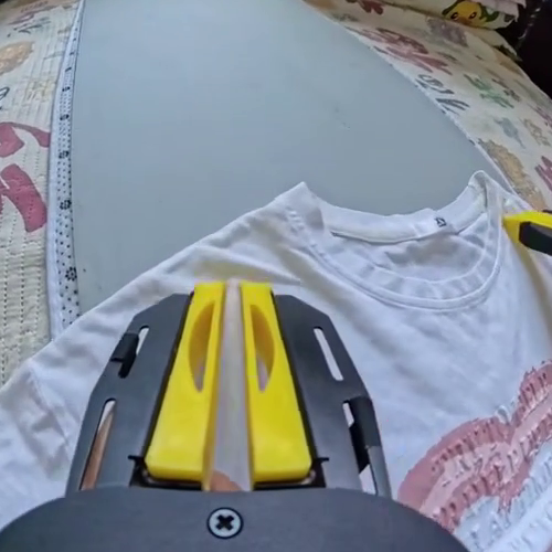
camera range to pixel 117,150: 23.1cm.
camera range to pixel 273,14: 45.8cm.
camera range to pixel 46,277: 18.9cm.
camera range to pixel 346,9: 61.6cm.
